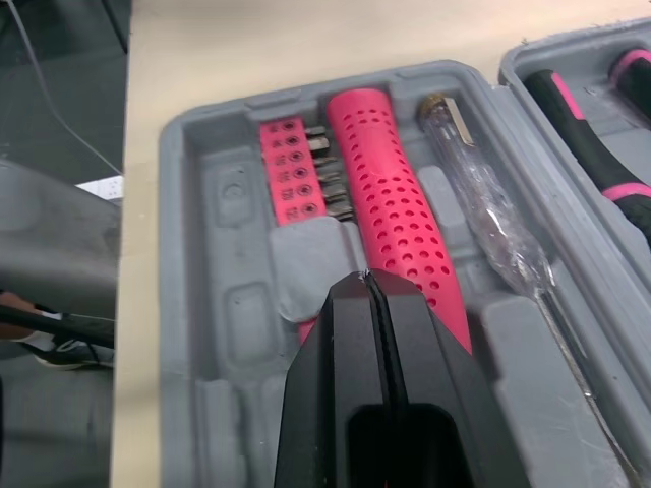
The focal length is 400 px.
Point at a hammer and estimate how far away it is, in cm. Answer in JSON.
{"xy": [398, 214], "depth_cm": 12.0}
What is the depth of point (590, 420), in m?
0.10
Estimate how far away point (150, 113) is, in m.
0.18
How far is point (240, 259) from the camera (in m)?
0.13
